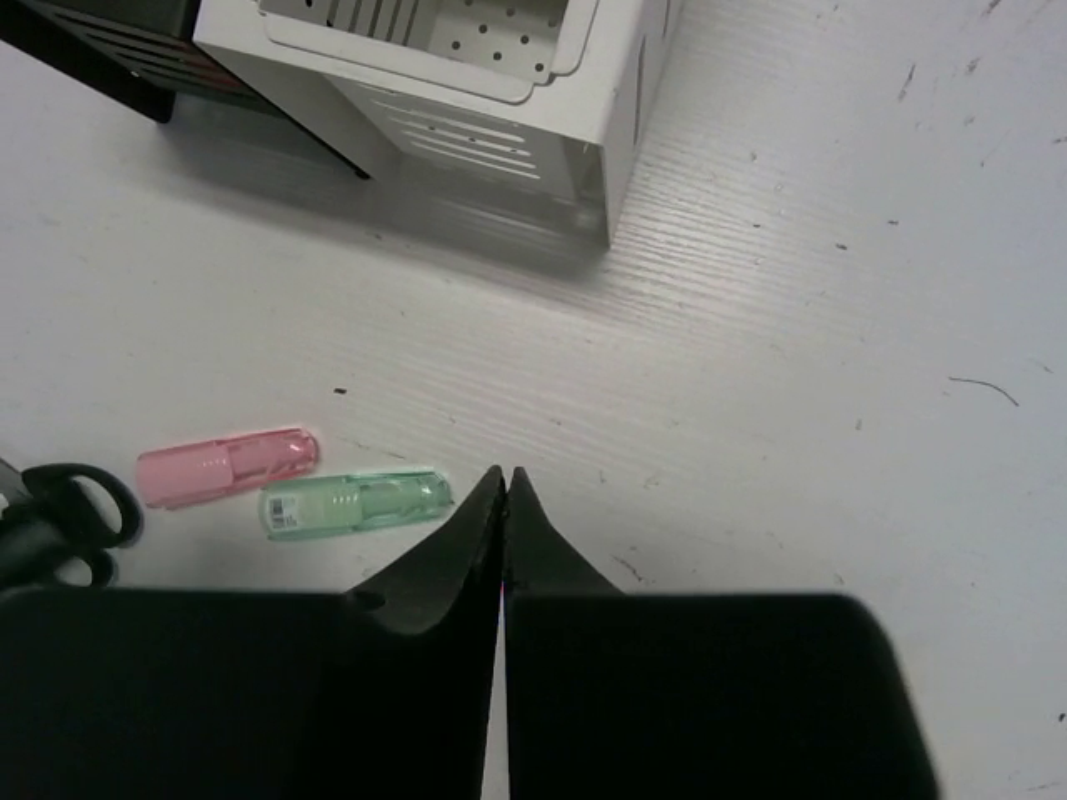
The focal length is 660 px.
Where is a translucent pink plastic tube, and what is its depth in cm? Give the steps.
Location: (225, 467)
Endpoints: (223, 439), (233, 494)
Span in pixels = sqrt((233 - 223)^2 + (494 - 439)^2) = 56 px
Physical span: about 2.6 cm
Distance = focal length * physical span / span in pixels = 660 * 2.6 / 56 = 30.6 cm
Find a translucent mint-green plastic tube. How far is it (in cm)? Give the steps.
Location: (357, 500)
Endpoints: (258, 512), (451, 496)
Span in pixels = sqrt((451 - 258)^2 + (512 - 496)^2) = 194 px
Physical span: about 8.8 cm
Distance = focal length * physical span / span in pixels = 660 * 8.8 / 194 = 29.9 cm
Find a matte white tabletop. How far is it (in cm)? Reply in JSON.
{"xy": [801, 334], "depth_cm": 27.0}
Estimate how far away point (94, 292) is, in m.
0.307
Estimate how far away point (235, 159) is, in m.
0.294
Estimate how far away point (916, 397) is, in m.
0.266
